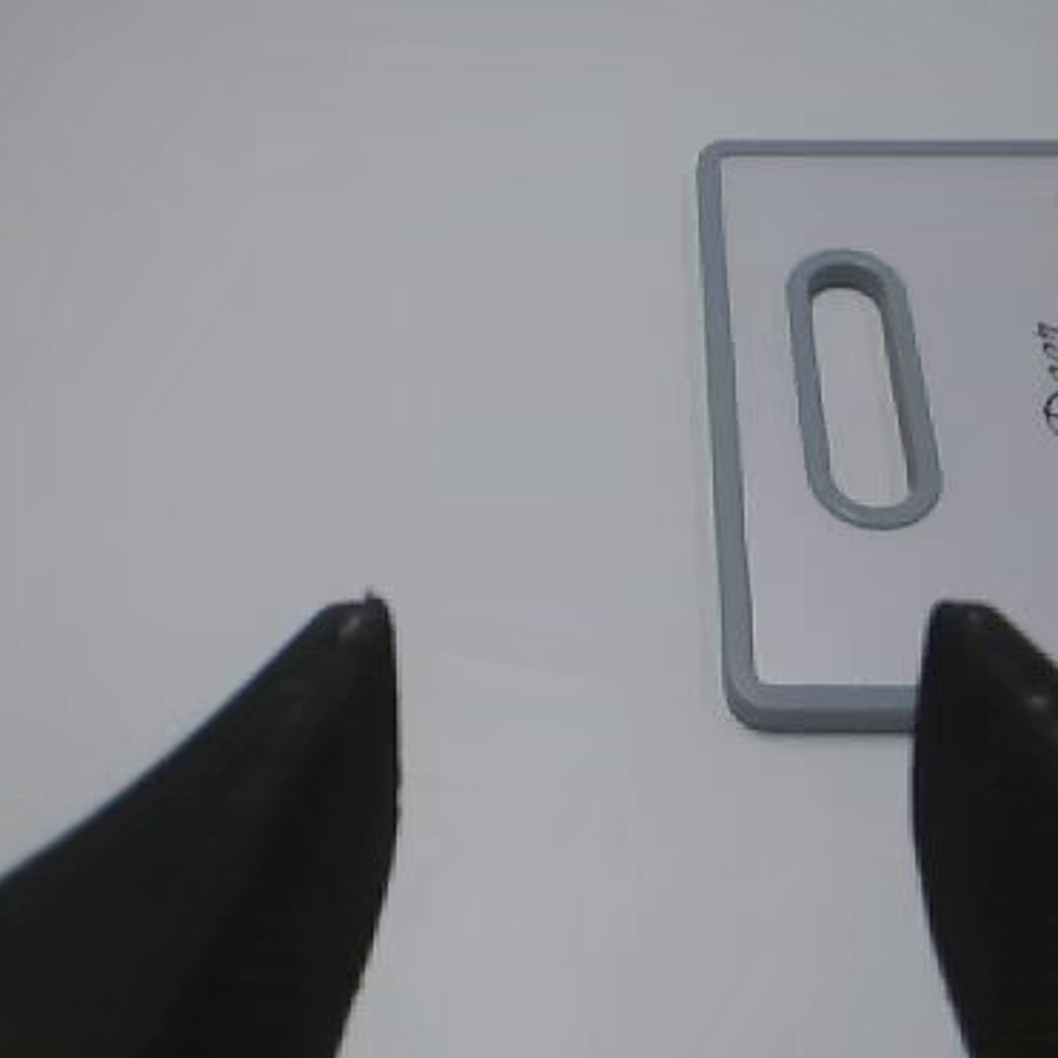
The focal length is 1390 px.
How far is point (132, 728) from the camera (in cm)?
37.1
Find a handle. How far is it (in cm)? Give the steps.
Position in the image: (859, 272)
Edge pixels: (799, 401), (922, 379)
Span in the image = sqrt((922 - 799)**2 + (401 - 379)**2) = 125 px
True span ~ 4.0 cm
Distance from the camera = focal length * true span / span in the image = 1390 * 4.0 / 125 = 44.5 cm
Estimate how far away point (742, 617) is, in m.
0.386
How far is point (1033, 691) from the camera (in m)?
0.100
